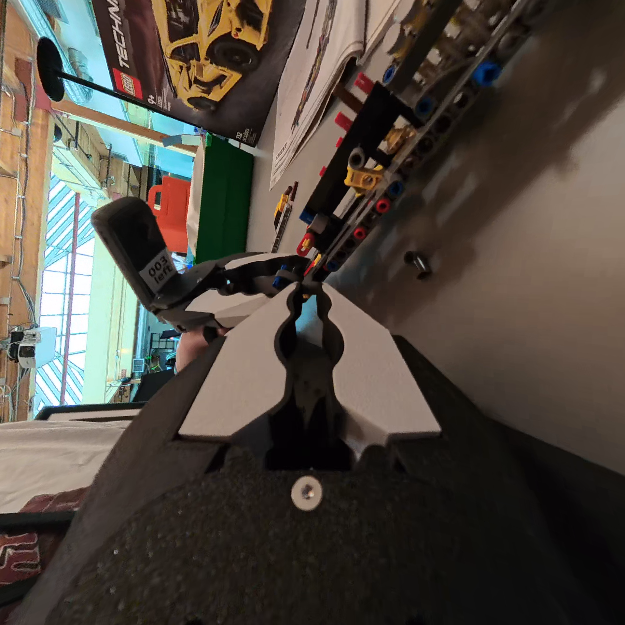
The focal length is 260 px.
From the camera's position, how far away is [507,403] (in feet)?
0.330

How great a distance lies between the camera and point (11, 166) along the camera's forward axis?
3.789 meters

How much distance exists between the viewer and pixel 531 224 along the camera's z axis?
0.326 ft

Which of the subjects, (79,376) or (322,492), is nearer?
(322,492)

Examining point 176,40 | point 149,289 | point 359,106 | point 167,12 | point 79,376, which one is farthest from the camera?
point 79,376

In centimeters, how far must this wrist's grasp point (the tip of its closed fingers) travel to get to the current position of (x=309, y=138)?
24.8

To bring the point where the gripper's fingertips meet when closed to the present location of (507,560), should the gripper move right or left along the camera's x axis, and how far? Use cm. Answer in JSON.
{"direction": "right", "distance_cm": 3.2}

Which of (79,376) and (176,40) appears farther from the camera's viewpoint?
(79,376)

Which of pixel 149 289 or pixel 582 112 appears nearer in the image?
pixel 582 112

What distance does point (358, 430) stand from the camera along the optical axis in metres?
0.067

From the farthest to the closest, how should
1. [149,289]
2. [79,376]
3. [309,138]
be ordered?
[79,376], [309,138], [149,289]

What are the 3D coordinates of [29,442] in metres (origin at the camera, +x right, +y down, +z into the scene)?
(-0.282, 0.129, 0.261)

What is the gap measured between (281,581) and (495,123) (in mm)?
167

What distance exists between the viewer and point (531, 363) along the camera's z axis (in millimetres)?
95

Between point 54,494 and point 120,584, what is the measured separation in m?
0.332

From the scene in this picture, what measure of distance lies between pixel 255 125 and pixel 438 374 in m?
0.618

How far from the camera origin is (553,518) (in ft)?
0.240

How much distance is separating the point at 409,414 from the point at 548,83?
0.433 feet

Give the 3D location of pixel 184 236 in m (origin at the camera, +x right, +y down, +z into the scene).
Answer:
(-0.689, -0.409, 1.411)

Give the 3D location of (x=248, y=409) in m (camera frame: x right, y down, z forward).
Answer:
(-0.017, 0.026, 0.069)

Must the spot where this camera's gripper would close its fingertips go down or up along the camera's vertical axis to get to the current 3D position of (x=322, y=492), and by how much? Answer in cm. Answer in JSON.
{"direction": "down", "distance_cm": 5.0}

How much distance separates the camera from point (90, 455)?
0.274 metres

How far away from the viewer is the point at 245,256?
264 mm

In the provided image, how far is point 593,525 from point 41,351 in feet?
17.688

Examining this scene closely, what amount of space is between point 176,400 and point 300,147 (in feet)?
1.144

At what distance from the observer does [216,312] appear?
19.9 cm

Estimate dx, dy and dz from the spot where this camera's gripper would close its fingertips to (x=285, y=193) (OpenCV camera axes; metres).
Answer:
(-0.036, -0.149, 0.208)
